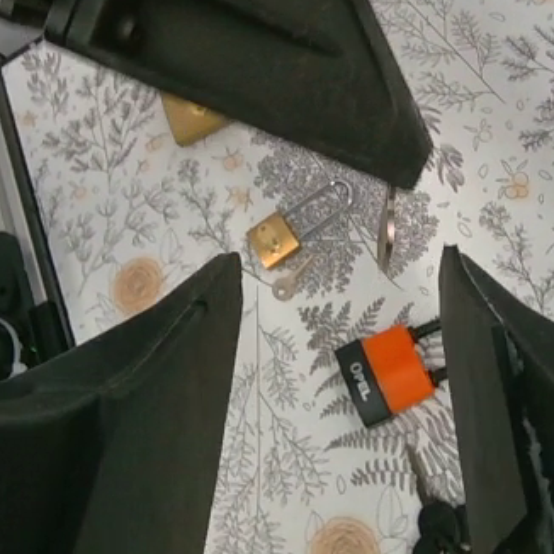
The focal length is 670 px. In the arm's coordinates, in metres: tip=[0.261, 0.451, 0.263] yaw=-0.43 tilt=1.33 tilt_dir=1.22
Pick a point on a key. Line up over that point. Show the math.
Key: pixel (288, 284)
Where the gripper would land: (482, 404)
Error right in the picture ≈ -0.115 m
Error up in the picture ≈ 0.075 m
Picture right, in the arm's axes = (cos(yaw), sin(yaw)) = (cos(-0.43), sin(-0.43)) = (0.909, -0.417)
Picture up, in the arm's axes = (-sin(yaw), cos(yaw)) = (0.417, 0.909)
Move = error right × picture right + error up × picture up = -0.115 × (0.909, -0.417) + 0.075 × (0.417, 0.909) = (-0.073, 0.116) m
Target = tip + move = (0.261, 0.451) + (-0.073, 0.116) = (0.188, 0.567) m
Distance to move = √((-0.073)² + 0.116²) = 0.137 m
Lined up to begin with (within 0.02 m)? 0.137 ≥ 0.02, so no
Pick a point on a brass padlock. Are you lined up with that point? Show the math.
Brass padlock: pixel (194, 123)
Where the gripper would land: (482, 404)
Error right in the picture ≈ -0.182 m
Error up in the picture ≈ 0.191 m
Picture right, in the arm's axes = (cos(yaw), sin(yaw)) = (cos(-0.43), sin(-0.43)) = (0.909, -0.417)
Picture up, in the arm's axes = (-sin(yaw), cos(yaw)) = (0.417, 0.909)
Move = error right × picture right + error up × picture up = -0.182 × (0.909, -0.417) + 0.191 × (0.417, 0.909) = (-0.086, 0.250) m
Target = tip + move = (0.261, 0.451) + (-0.086, 0.250) = (0.175, 0.701) m
Distance to move = √((-0.086)² + 0.250²) = 0.264 m
Lined up (within 0.02 m)? 0.264 ≥ 0.02, so no
